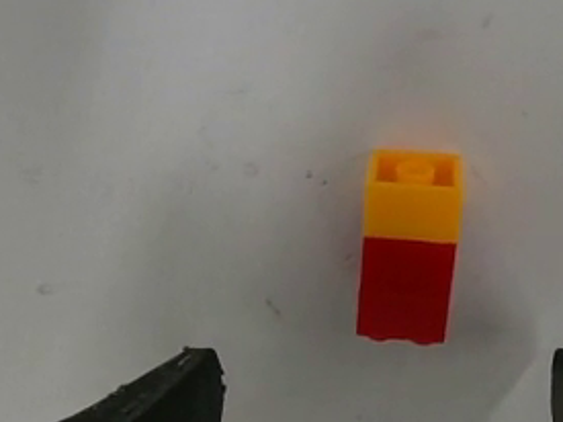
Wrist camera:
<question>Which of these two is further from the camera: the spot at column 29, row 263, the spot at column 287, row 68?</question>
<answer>the spot at column 29, row 263</answer>
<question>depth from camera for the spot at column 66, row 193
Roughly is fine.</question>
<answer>6 inches</answer>
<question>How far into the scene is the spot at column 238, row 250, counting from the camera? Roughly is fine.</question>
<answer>6 inches</answer>
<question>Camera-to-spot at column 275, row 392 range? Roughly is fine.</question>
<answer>7 inches</answer>
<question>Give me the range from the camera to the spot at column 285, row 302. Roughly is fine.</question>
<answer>6 inches</answer>
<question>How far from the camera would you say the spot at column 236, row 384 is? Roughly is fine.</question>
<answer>7 inches</answer>
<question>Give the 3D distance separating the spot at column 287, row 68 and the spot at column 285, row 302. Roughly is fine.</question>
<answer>2 inches</answer>
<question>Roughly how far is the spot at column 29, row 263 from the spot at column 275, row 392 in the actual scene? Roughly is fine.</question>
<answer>2 inches</answer>
